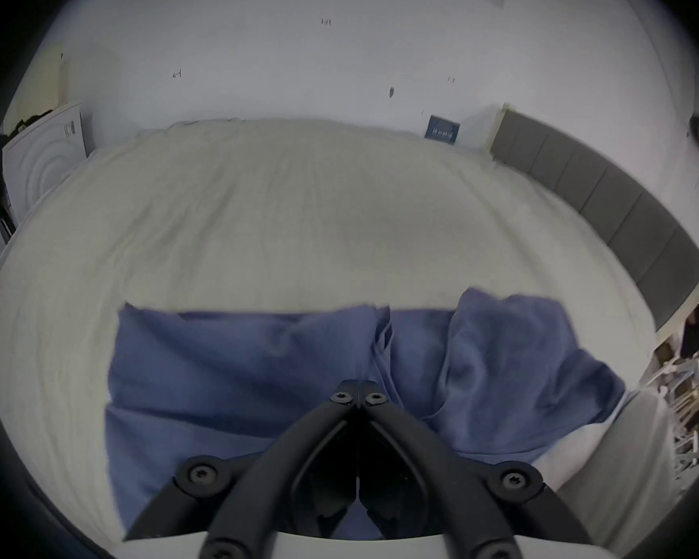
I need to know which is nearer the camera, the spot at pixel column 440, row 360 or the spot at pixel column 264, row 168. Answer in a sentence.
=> Between the spot at pixel column 440, row 360 and the spot at pixel column 264, row 168, the one closer to the camera is the spot at pixel column 440, row 360.
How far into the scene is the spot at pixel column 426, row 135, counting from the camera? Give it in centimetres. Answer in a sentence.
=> In camera coordinates, the spot at pixel column 426, row 135 has a depth of 95.4 cm.
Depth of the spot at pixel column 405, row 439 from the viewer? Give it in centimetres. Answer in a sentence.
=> From the viewpoint of this photo, the spot at pixel column 405, row 439 is 5.9 cm away.
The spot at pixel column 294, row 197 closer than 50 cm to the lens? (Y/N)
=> Y
